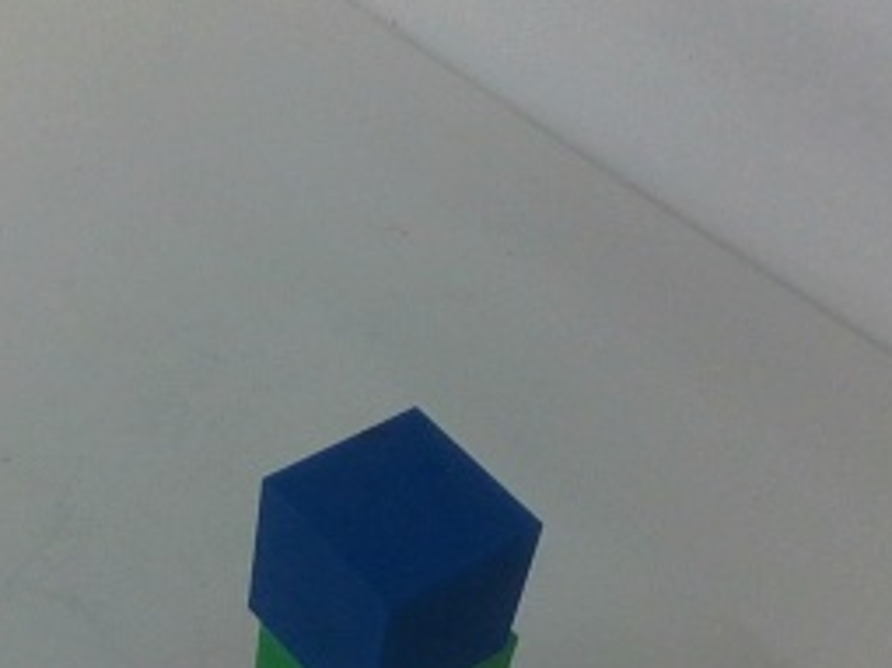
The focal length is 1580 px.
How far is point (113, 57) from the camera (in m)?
0.79
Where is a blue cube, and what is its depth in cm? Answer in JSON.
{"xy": [397, 536], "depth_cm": 38.3}
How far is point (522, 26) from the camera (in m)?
0.76
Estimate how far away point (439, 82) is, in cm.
80.2
